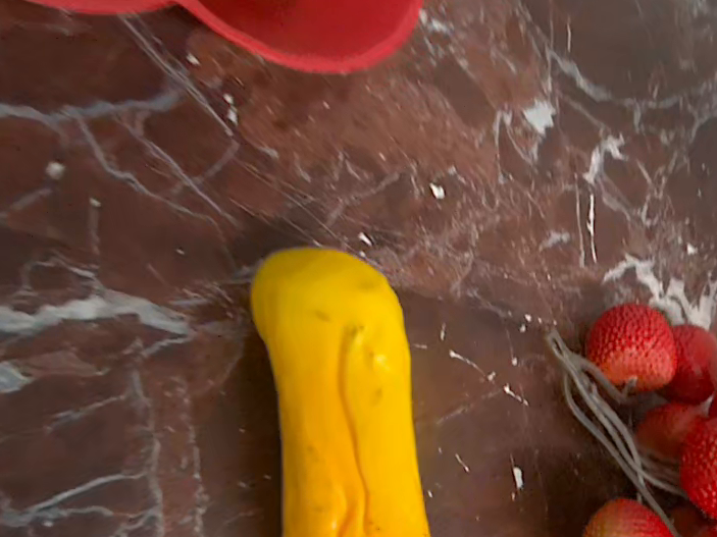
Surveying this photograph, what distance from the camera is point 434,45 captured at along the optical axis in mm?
300

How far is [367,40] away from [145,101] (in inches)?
2.89

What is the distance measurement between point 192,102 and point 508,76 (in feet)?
0.498

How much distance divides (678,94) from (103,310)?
335mm

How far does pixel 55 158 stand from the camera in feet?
0.700

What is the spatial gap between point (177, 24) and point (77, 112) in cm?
4.7

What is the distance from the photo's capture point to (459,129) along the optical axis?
296mm

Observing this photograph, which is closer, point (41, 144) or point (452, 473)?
point (41, 144)

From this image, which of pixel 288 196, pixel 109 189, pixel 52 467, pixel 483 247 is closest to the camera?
pixel 52 467

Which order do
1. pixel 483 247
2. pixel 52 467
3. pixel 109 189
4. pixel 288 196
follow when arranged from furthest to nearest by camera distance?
pixel 483 247
pixel 288 196
pixel 109 189
pixel 52 467

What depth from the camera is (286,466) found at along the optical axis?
0.645 feet

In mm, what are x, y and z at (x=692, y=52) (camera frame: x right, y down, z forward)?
(205, -123, 409)

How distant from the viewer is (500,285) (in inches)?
11.33

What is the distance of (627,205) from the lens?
0.345m

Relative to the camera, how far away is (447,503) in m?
0.250

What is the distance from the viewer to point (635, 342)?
0.277m

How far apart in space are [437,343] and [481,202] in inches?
2.57

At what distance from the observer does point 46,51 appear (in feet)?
0.721

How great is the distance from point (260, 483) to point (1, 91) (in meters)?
0.131

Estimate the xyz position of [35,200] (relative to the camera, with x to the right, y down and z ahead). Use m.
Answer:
(-0.090, -0.017, 0.208)

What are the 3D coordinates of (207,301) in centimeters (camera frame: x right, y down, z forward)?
(-4.7, 1.0, 22.5)

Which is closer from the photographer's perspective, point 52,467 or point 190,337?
point 52,467
